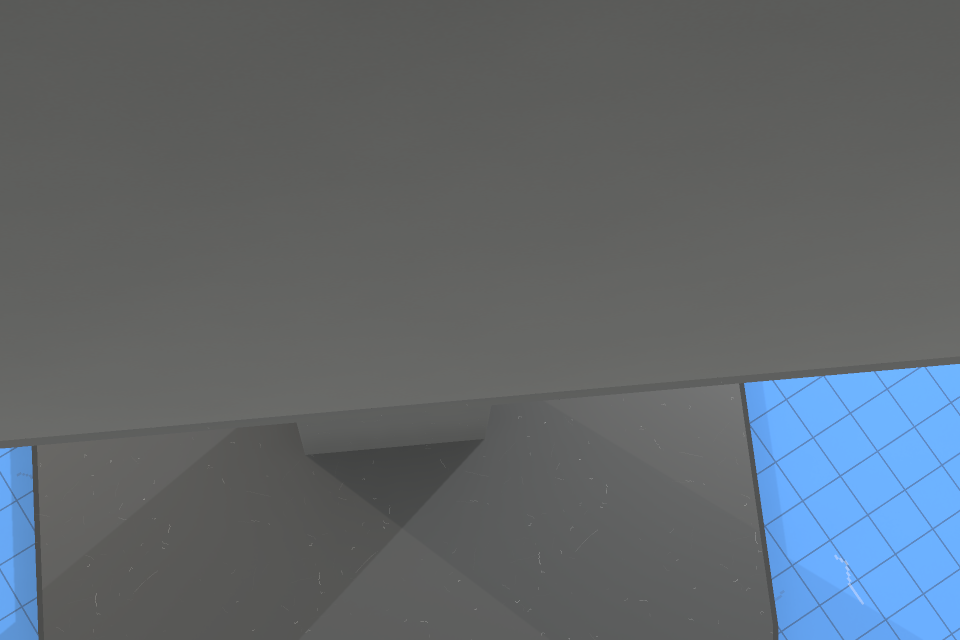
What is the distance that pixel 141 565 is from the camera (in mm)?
550

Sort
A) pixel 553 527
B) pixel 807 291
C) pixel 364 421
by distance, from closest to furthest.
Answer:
pixel 807 291, pixel 364 421, pixel 553 527

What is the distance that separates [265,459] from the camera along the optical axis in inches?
22.04

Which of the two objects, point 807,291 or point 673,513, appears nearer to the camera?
point 807,291

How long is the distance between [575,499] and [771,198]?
24.1 centimetres

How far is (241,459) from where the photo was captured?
0.560m

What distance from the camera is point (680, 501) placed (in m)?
0.561

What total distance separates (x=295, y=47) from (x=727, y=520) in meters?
0.341

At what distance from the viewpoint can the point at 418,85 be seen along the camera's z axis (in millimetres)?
266

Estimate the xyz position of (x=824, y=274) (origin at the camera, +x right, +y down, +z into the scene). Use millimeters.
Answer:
(72, -10, 386)

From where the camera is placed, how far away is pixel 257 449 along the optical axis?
56.1cm

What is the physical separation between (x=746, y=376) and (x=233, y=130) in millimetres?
228

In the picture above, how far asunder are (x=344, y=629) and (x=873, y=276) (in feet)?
0.733

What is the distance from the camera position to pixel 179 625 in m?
0.545

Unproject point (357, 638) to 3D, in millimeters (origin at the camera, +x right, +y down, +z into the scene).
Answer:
(-36, 95, 546)

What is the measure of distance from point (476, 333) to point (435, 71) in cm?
14.7

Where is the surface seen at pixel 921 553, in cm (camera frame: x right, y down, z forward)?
(13.7, 7.2, 57.0)

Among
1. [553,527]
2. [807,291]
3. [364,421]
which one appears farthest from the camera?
[553,527]

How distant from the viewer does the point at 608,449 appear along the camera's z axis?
22.23 inches

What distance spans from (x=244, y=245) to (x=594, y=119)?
76 mm

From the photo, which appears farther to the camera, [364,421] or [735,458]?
[735,458]

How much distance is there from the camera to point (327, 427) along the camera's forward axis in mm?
527

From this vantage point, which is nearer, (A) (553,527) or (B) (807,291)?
(B) (807,291)
